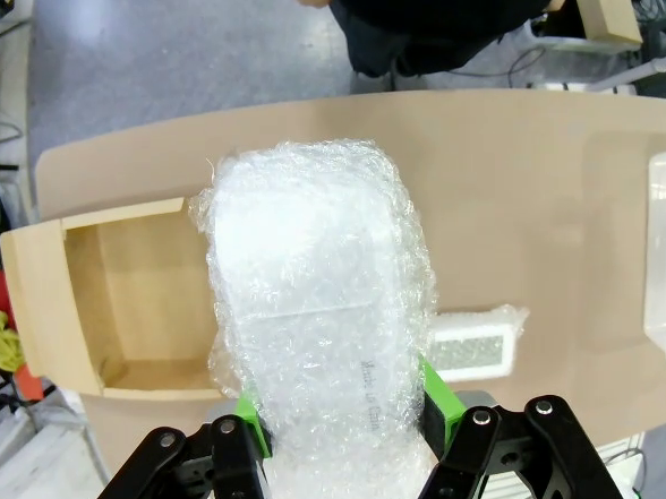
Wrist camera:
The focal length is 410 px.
Next, the distance between the wrapped clock located at <315, 313> and point <335, 301>. Reply in plain English.
Answer:
The distance is about 0.6 cm.
What's farther from the viewpoint: point <348, 125> or point <335, 301>? Reply in plain English.
Answer:
Point <348, 125> is more distant.
Compute the norm of the vector from point <196, 122> to point <348, 125>. Reply in plain English.
Answer:
Roughly 19.7 cm in a straight line.
